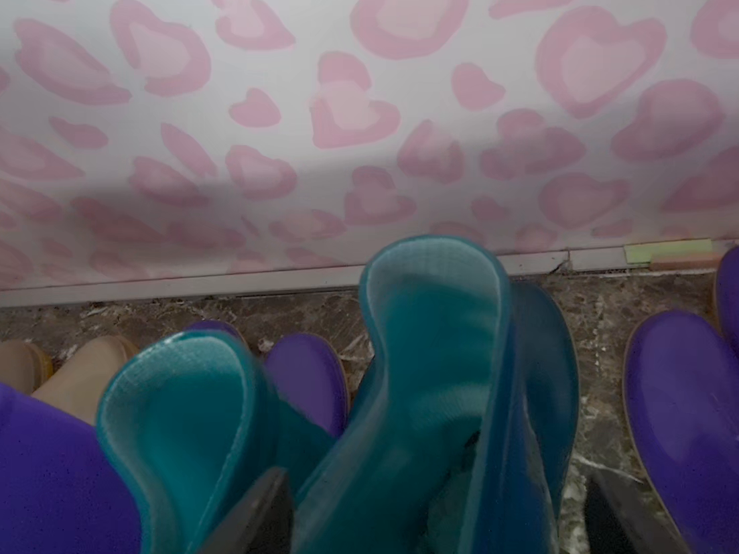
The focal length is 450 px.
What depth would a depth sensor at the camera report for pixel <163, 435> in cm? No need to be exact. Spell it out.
thirteen centimetres
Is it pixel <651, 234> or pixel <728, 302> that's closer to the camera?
pixel <728, 302>
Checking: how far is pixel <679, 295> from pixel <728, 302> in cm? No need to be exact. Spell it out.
four centimetres
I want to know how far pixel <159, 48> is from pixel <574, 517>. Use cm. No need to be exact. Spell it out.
forty centimetres
